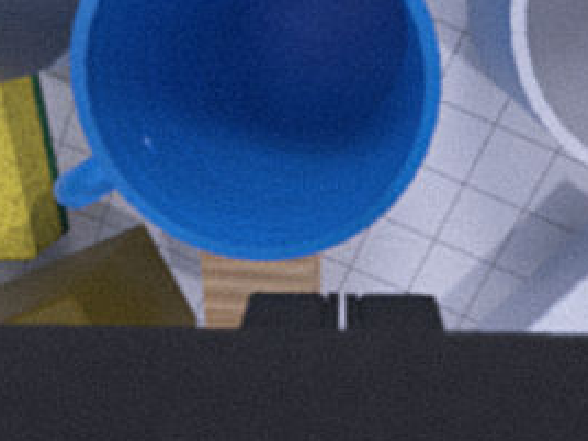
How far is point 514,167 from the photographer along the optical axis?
0.233 m

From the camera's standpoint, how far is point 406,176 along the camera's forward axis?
0.122 meters

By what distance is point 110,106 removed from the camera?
5.33 inches

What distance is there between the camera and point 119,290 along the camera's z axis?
227 millimetres

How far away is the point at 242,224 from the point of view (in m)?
0.143

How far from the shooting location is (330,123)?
233 millimetres

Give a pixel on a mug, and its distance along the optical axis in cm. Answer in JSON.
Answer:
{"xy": [253, 73], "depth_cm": 23.0}
